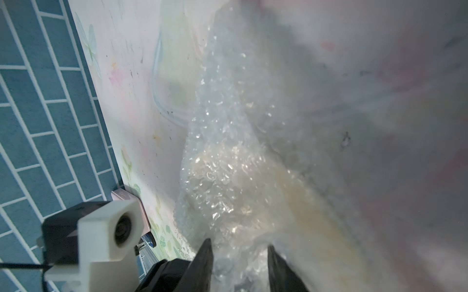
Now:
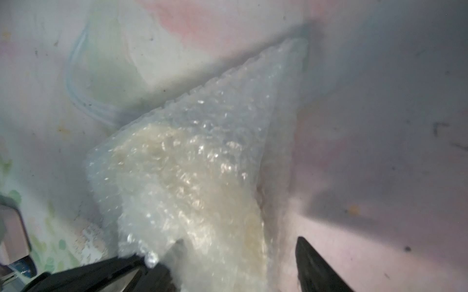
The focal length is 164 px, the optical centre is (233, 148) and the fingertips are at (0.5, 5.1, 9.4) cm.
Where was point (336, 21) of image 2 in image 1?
out of view
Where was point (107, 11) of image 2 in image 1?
[174, 8]
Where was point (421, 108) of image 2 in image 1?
out of view
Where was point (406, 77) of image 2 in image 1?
out of view
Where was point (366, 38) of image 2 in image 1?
out of view
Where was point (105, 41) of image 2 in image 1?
[176, 43]
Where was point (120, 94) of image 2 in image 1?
[193, 96]
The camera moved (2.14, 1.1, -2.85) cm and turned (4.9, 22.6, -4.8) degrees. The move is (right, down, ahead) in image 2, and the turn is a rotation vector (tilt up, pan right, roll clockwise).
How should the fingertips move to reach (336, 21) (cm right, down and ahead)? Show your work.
Match in image 1: out of view, so can't triangulate
Depth ≈ 8.7 cm
Right of the camera ≈ 5.4 cm
Down from the camera ≈ -6.3 cm
Offset = (right, down, depth) - fingertips = (5.4, -6.3, 8.7) - (0.5, 5.1, 9.4) = (4.9, -11.4, -0.7) cm
Between the fingers? no
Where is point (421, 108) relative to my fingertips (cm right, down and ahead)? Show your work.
Match in image 1: out of view, so can't triangulate
Depth ≈ 8.1 cm
Right of the camera = (x - centre x) * depth / focal length = (421 - 233) * 8.1 / 164 = 9.3 cm
Down from the camera = (y - centre y) * depth / focal length = (108 - 148) * 8.1 / 164 = -2.0 cm
Offset = (right, down, depth) - fingertips = (9.3, -2.0, 8.1) - (0.5, 5.1, 9.4) = (8.8, -7.1, -1.3) cm
Between the fingers? no
